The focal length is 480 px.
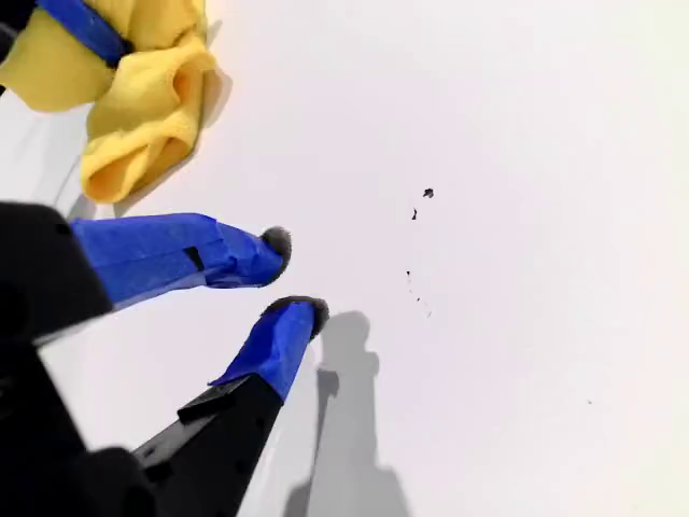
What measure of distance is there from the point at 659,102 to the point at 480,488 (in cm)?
11.0

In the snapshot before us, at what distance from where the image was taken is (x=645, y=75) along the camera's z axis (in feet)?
0.44

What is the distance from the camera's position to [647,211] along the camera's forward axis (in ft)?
0.39

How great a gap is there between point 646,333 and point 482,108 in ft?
0.28

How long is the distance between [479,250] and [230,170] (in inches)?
5.57

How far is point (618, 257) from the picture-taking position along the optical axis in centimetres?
12.0

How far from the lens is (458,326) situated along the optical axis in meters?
0.14

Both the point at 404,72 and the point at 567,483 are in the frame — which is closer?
the point at 567,483

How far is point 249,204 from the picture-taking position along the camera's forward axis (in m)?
0.22

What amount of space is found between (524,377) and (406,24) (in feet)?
0.49

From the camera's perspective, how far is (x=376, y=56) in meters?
0.20

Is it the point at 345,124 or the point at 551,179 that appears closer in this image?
the point at 551,179

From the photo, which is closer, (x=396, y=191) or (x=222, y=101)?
(x=396, y=191)

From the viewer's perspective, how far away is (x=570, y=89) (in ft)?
0.47

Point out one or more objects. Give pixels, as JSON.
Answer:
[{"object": "towel", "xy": [140, 119]}]

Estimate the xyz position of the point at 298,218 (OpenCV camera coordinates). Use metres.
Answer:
(-0.020, -0.016, 0.197)

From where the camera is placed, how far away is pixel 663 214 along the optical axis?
0.12 m

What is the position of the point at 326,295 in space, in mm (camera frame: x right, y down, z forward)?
(-8, 14, 173)
